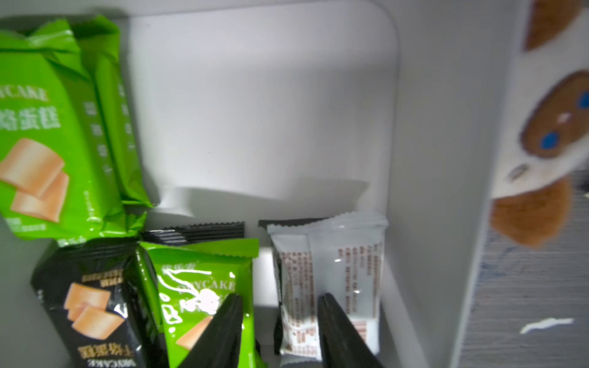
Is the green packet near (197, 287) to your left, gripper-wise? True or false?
true

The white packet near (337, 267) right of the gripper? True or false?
true

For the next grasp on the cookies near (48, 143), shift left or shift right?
left

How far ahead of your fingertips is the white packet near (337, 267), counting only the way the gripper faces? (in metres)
0.007

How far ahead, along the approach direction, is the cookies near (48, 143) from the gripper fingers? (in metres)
0.011

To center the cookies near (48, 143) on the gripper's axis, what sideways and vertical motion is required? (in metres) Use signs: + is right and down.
[-0.089, -0.067]

